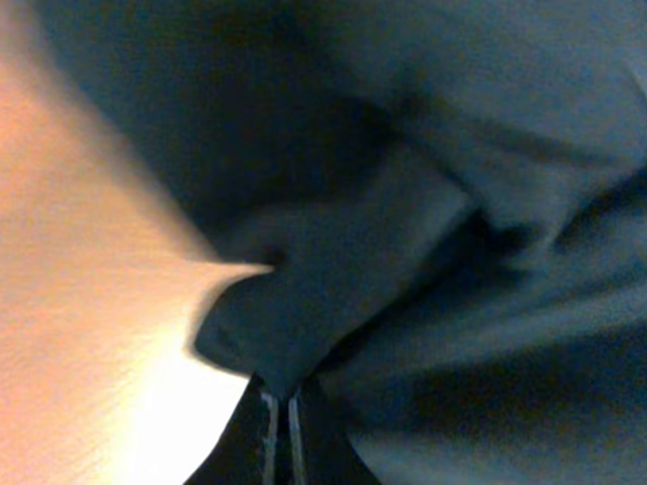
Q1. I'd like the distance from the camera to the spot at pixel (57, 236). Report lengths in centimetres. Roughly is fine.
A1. 18 centimetres.

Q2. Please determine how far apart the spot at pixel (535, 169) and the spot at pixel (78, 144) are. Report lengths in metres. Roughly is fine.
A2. 0.19 metres.

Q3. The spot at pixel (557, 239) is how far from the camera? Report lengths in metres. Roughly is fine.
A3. 0.18 metres.

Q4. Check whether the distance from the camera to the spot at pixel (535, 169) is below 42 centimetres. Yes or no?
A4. Yes.

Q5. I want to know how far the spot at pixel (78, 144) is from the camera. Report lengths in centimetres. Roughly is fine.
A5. 18 centimetres.

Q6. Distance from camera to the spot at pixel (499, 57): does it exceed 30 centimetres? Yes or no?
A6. No.

